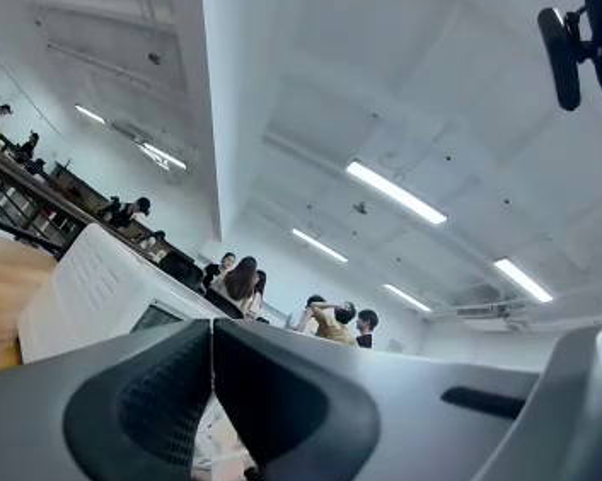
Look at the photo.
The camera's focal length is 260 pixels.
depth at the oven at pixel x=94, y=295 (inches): 11
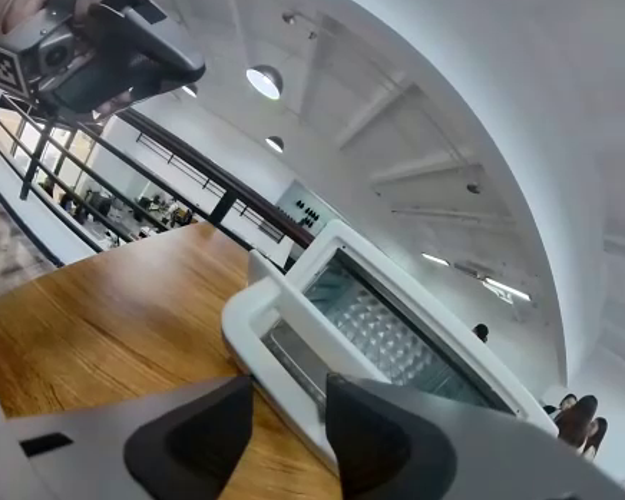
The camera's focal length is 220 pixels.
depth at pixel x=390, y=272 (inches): 9
